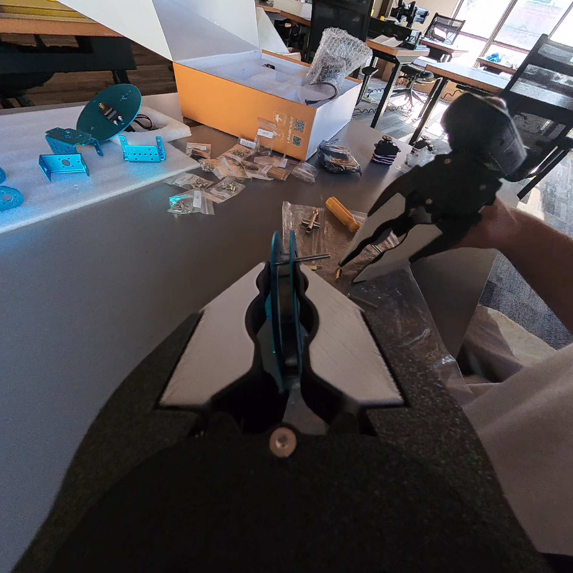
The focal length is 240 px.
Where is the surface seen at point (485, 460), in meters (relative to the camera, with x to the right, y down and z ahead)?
(0.043, 0.038, 0.052)

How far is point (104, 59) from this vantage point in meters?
0.914

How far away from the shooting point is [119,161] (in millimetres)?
360

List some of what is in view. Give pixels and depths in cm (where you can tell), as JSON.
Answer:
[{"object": "thin dark rod", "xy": [307, 258]}, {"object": "servo", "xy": [386, 152], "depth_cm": 49.7}, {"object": "grey table", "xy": [108, 294], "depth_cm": 23.1}, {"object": "blue double-disc assembly", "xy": [283, 310], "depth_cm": 12.4}]

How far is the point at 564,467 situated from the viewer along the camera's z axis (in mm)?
151

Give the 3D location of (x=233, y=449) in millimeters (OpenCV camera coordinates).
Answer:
(-11, 34, 50)

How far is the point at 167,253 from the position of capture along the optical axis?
0.899ft

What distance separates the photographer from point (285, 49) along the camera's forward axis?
2577 millimetres

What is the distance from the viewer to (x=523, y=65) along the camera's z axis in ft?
4.620

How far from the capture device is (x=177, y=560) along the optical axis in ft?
0.123

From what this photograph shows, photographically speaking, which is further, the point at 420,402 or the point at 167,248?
the point at 167,248

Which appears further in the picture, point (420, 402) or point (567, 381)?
point (567, 381)

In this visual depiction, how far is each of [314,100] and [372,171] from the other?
209 millimetres

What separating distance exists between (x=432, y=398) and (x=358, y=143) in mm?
637

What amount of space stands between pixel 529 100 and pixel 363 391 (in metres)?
2.362

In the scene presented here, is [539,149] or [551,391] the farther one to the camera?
[539,149]

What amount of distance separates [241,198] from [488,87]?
2239 millimetres

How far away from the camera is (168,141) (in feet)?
1.406
